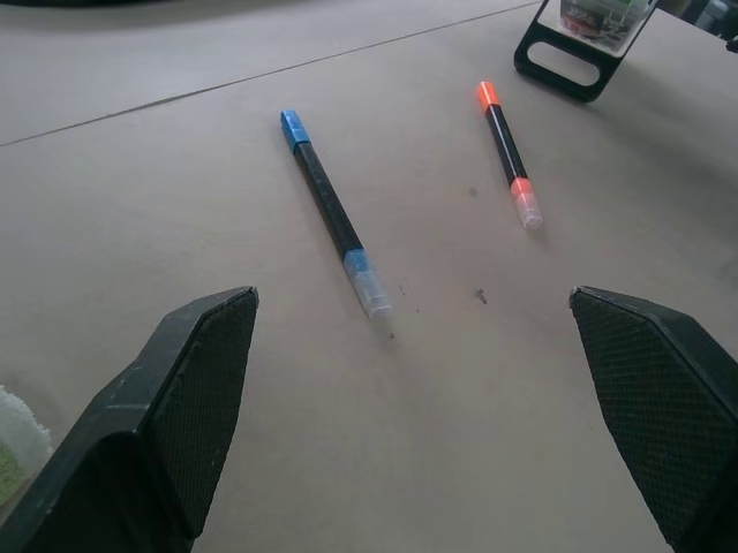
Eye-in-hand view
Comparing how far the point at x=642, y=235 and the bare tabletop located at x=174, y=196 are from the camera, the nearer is the bare tabletop located at x=174, y=196.
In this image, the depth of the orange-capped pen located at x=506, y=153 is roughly 11.2 inches.
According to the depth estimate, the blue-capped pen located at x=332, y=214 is 8.5 inches from the camera.
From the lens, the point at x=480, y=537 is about 5.6 inches away.
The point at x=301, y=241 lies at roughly 8.2 inches from the camera.
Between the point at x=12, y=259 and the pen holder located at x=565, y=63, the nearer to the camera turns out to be the point at x=12, y=259.
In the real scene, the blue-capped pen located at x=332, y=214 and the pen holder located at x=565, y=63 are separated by 11.9 inches, point to point.
